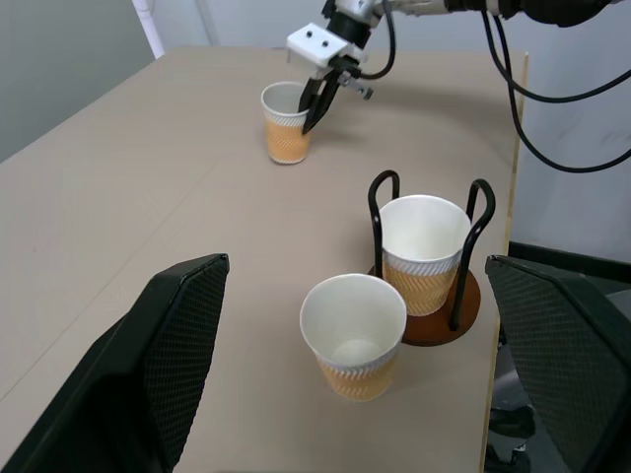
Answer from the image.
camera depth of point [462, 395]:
0.299 meters
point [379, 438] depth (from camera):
0.286 meters
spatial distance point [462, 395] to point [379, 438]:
0.073 meters
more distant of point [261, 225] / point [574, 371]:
Point [261, 225]
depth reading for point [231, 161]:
0.564 meters
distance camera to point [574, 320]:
0.069 meters
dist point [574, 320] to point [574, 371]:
0.009 meters
